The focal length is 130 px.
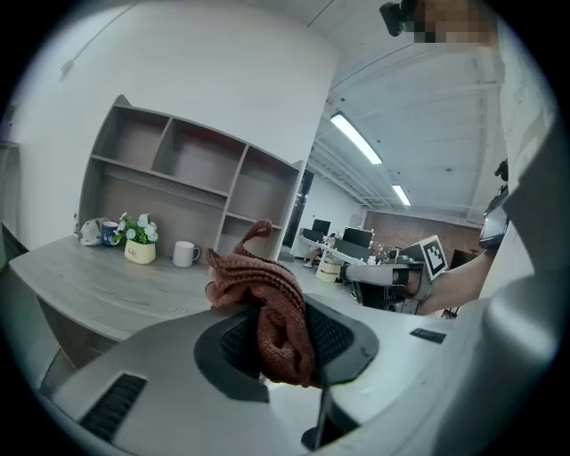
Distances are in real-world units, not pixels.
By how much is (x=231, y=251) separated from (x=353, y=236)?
2.526 metres

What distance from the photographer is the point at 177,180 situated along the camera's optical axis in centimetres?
37.9

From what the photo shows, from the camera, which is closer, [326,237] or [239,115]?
[239,115]

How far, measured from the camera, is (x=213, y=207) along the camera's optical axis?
0.569 meters

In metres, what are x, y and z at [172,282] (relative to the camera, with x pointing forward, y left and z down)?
(0.369, 0.391, 0.191)

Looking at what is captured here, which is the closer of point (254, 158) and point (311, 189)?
point (254, 158)

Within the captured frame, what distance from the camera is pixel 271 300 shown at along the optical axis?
0.270 ft

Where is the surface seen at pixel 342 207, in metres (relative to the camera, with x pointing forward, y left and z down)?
(4.540, -2.043, -0.750)

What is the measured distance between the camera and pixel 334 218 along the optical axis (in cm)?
446.4

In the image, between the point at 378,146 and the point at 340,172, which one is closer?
the point at 378,146

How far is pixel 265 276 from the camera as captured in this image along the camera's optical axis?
0.087 m

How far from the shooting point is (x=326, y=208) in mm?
4249

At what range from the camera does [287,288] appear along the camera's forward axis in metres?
0.084

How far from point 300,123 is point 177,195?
772 millimetres

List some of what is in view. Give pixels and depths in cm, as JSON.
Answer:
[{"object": "cloth", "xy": [260, 280], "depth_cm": 8.7}, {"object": "shelf", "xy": [179, 170], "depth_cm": 46.9}]

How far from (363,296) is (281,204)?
537 mm

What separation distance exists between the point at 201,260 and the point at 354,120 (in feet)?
8.440

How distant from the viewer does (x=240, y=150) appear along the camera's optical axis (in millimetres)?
526
